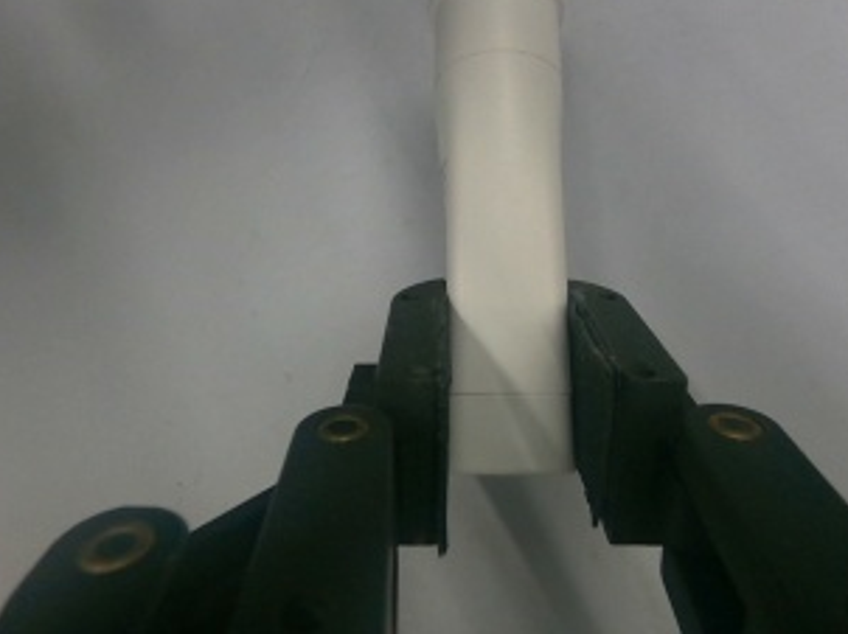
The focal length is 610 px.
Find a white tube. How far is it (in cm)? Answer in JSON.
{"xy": [498, 1], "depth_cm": 9.1}
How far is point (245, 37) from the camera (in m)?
0.163
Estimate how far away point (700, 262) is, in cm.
12.7
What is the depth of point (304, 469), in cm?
6.1
